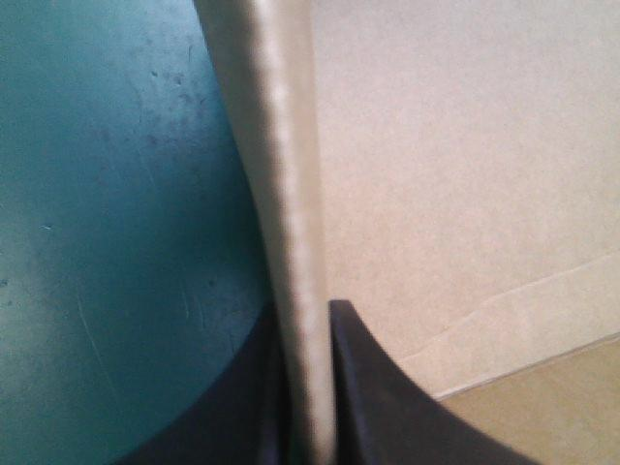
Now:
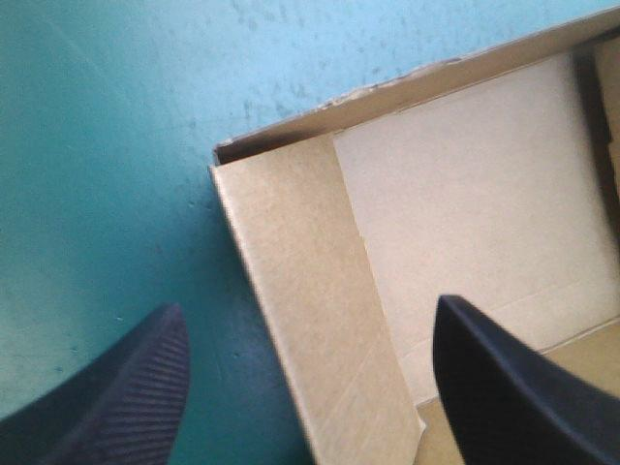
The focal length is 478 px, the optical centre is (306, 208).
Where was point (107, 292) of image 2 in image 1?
[32, 190]
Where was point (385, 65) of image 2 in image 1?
out of view
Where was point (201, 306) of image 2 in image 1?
[165, 218]
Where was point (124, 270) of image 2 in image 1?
[57, 162]
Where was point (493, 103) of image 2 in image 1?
out of view
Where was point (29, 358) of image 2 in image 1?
out of view
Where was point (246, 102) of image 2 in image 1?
out of view
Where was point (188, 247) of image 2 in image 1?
[147, 136]
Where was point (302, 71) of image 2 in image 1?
out of view
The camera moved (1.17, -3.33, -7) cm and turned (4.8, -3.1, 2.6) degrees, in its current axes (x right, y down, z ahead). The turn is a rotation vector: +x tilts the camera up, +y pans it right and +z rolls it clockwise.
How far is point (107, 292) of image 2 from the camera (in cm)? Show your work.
Match in image 1: (32, 190)
Lens distortion: small
Without the rotation = (32, 190) rotated by (-4.8, 3.1, -2.6) degrees = (65, 242)
Parallax in y = 242 - 292 = -50 px
Pixels from centre = 242 - 208 = 34 px
Depth = (focal length * move down - pixels from centre * move ahead) / parallax = (478 * (-3.33) - 34 * (-7)) / (-50) = (-1591.74 - (-238)) / (-50) = -1353.74 / (-50) = 27.1 cm
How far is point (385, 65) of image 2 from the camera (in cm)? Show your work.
Match in image 1: out of view, so can't triangulate
Estimated depth: about 29.4 cm
